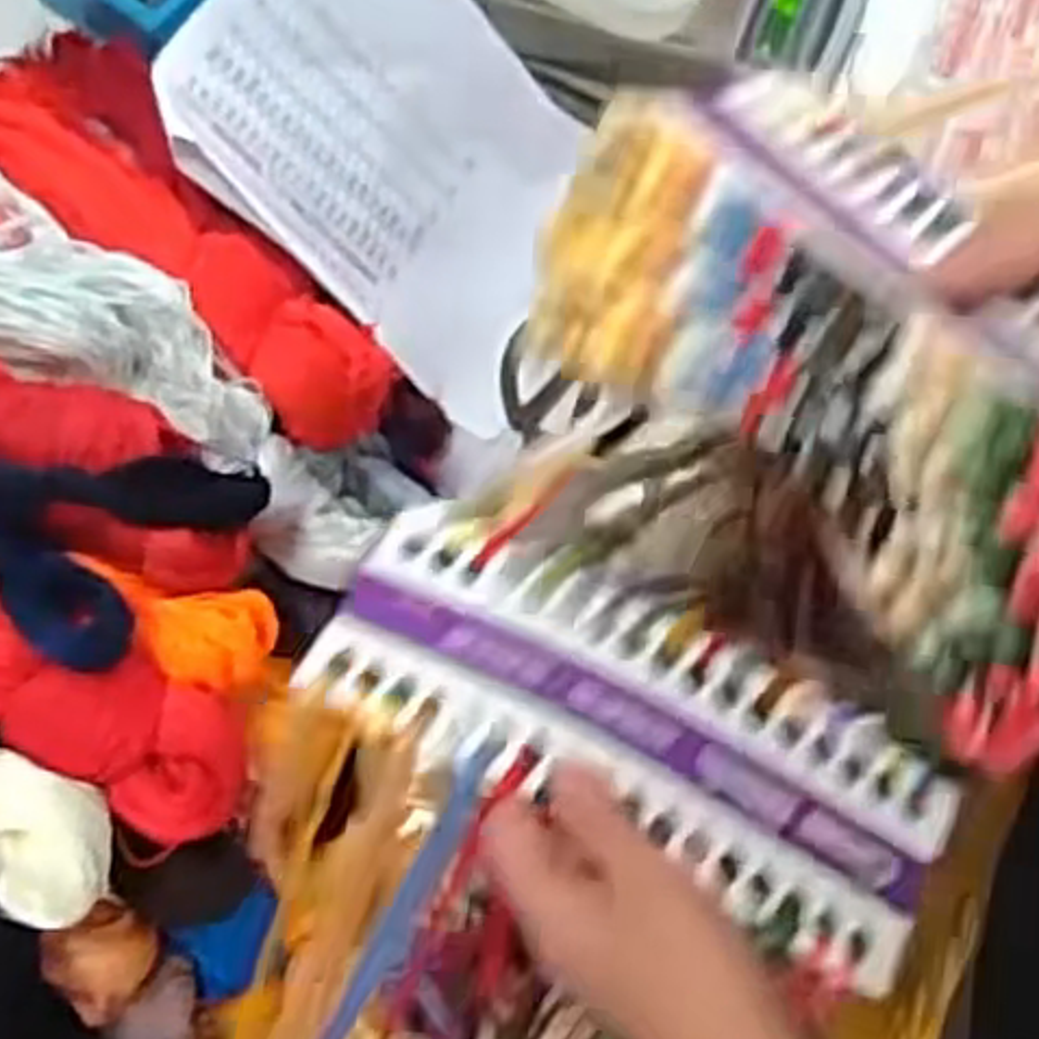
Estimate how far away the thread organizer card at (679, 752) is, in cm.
52.2
